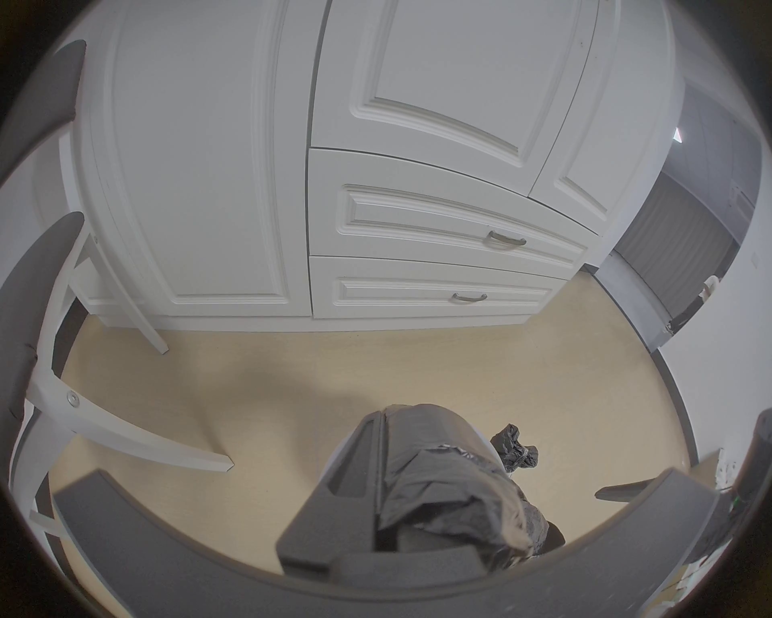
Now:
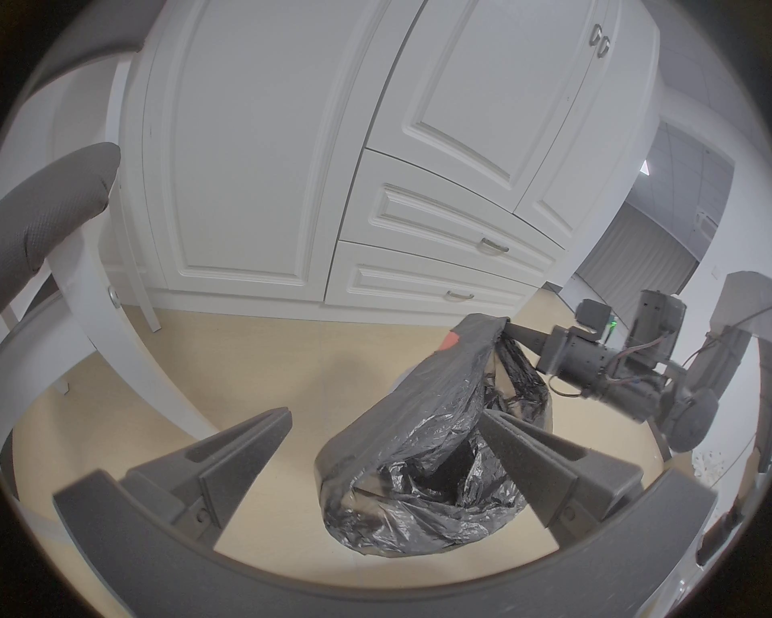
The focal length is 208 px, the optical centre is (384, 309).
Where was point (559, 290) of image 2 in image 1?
[595, 270]
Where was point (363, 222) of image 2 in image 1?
[331, 233]
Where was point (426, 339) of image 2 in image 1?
[433, 345]
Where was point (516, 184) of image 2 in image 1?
[527, 159]
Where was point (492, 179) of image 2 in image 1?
[493, 156]
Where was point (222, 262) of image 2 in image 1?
[205, 289]
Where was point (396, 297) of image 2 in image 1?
[392, 304]
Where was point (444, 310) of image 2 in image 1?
[453, 313]
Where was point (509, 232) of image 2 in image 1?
[525, 221]
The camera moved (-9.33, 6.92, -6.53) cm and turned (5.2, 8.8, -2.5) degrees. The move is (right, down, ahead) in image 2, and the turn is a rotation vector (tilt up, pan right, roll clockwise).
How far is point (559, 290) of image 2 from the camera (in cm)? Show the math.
In image 1: (595, 270)
Lens distortion: too large to triangulate
Depth ≈ 193.7 cm
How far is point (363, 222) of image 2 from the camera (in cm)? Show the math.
In image 1: (331, 233)
Lens distortion: small
Corrected for the turn = (331, 233) rotated by (-5.2, -8.8, 2.5) degrees = (301, 248)
Shift in x = 301 − 363 = -62 px
Pixels from centre = 301 − 384 = -83 px
Depth = (focal length × move right − pixels from centre × move ahead) ÷ shift = (208 × (-9.33) − (-83) × (-6.53)) ÷ (-62) = (-1940.64 − 541.99) ÷ (-62) = -2482.63 ÷ (-62) = 40.0 cm
